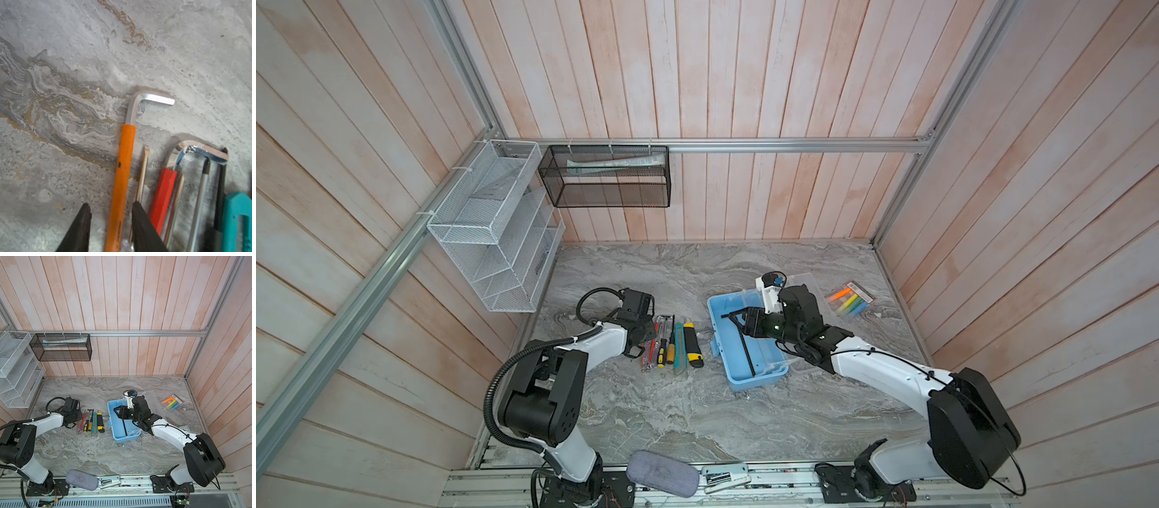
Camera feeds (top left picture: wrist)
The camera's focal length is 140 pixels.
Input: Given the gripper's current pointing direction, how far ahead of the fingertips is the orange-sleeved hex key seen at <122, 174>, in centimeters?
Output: About 2.4 centimeters
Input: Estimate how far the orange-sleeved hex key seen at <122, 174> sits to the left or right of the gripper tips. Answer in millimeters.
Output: Right 11 millimeters
